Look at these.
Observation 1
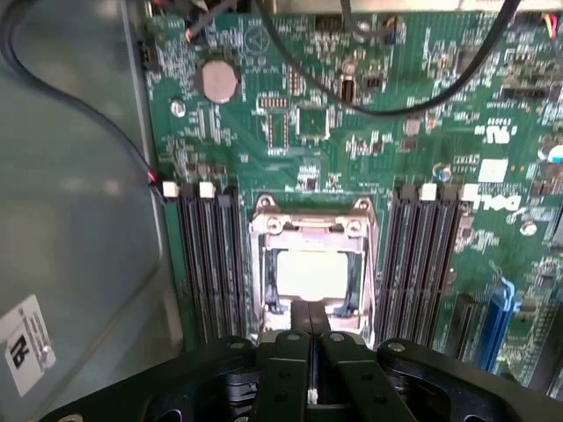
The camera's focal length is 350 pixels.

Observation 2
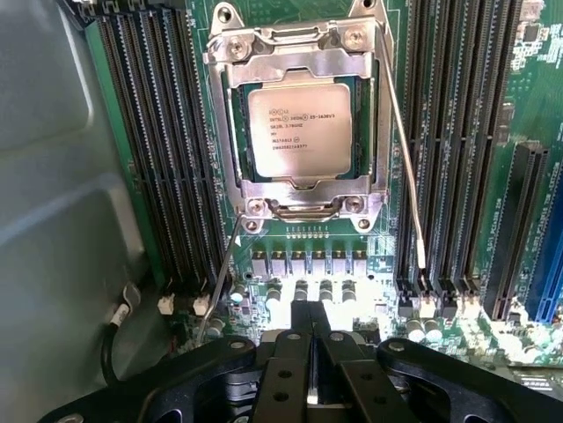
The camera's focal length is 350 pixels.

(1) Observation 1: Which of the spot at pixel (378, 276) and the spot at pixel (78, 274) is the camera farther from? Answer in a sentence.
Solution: The spot at pixel (378, 276) is the more distant one.
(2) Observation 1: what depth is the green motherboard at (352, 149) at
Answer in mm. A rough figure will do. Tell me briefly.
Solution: Around 187 mm.
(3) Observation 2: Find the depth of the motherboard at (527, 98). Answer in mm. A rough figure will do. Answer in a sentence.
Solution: It's 138 mm away.
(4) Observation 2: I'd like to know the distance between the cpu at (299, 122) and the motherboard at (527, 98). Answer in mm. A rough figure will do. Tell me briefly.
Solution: Estimated: 93 mm.
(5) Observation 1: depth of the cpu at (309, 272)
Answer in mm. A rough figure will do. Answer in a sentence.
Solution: It's 211 mm away.
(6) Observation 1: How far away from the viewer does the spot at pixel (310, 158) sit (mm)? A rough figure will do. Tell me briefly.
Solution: 191 mm.
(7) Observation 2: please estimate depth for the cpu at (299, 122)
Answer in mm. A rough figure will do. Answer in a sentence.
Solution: I'd estimate 146 mm.
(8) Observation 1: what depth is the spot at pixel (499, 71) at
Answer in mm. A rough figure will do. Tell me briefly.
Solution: 165 mm, roughly.
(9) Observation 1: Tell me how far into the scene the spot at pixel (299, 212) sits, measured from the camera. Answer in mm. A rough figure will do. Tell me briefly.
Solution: Depth: 203 mm.
